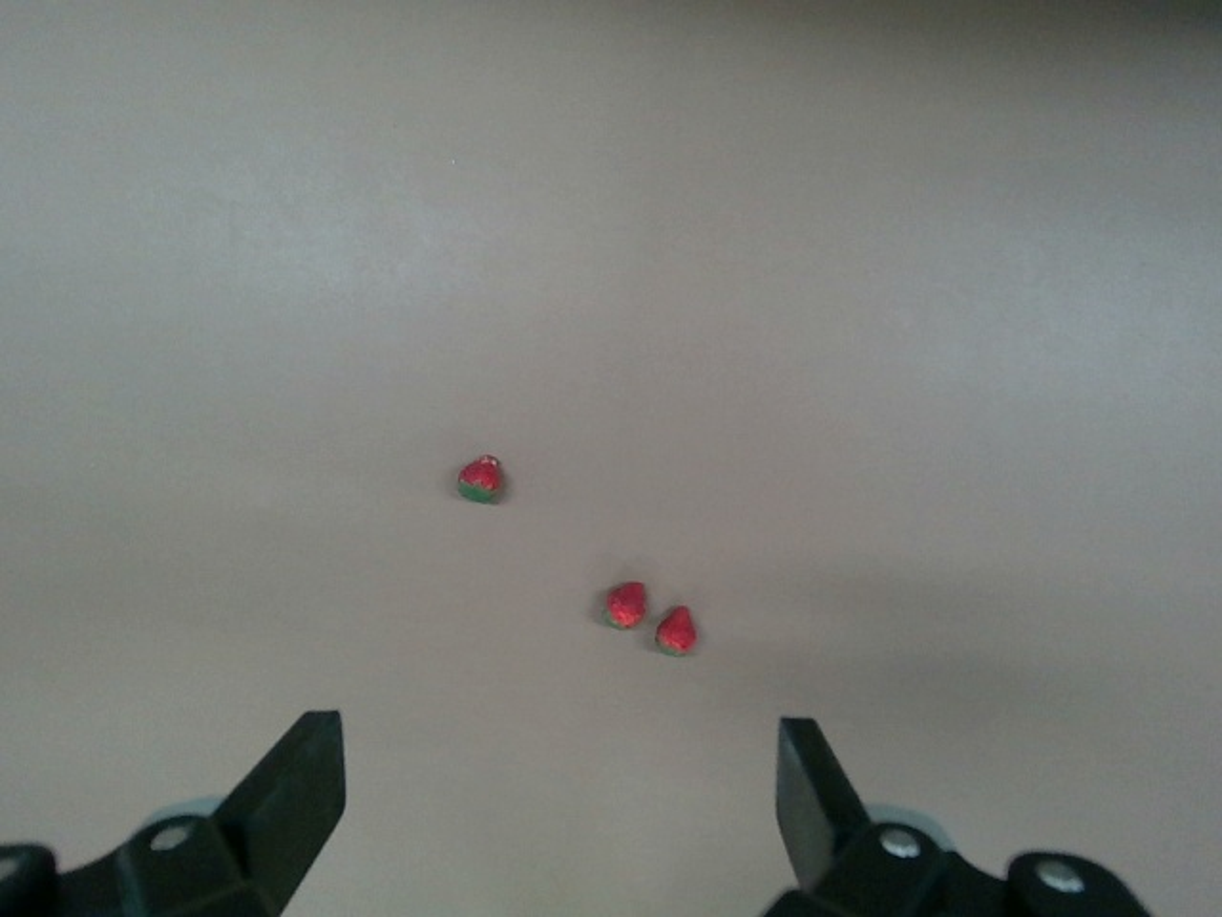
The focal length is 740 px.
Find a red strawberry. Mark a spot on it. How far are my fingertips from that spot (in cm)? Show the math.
Where the fingertips would meet: at (567, 730), depth: about 16.4 cm
Red strawberry: at (676, 631), depth: about 59.1 cm
Forward = object depth - fingertip depth = 59.1 - 16.4 = 42.7 cm
Right of the fingertips: about 6.0 cm
Down from the fingertips: about 7.6 cm
Total distance = sqrt(forward^2 + right^2 + down^2) = sqrt(42.7^2 + 6.0^2 + 7.6^2) = 43.8 cm
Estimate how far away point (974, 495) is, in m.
0.594
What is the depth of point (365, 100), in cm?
55.3
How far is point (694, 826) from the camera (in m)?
0.638
